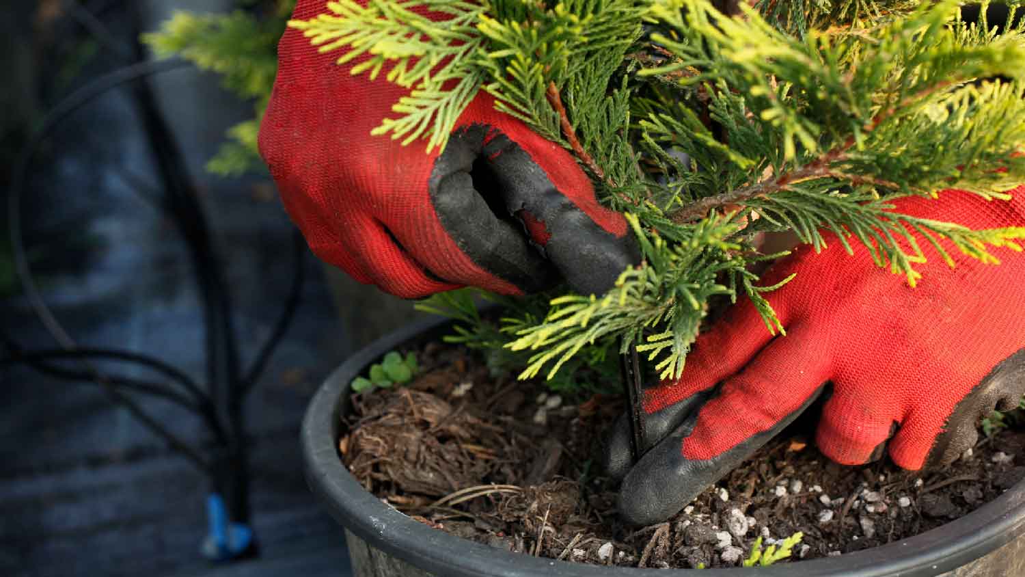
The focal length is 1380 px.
Looking at this photo, is the brown twig at pixel (764, 186) or the black irrigation tubing at pixel (209, 292) farther from where the picture was taken? The black irrigation tubing
Could you estimate how far the small green seedling at pixel (387, 372) is from the camera? 65.7 centimetres
Give me a length estimate for the small green seedling at pixel (387, 372). 3.3 centimetres
